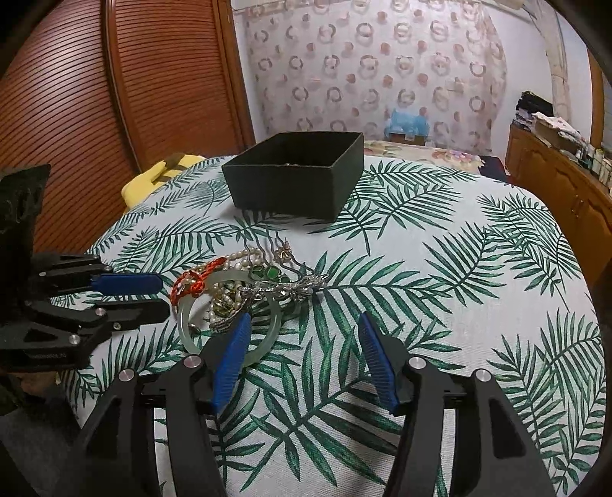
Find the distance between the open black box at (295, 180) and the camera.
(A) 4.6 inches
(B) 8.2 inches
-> B
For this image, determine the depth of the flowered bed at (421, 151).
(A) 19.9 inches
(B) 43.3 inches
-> B
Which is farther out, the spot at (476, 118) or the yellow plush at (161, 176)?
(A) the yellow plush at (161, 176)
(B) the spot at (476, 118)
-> B
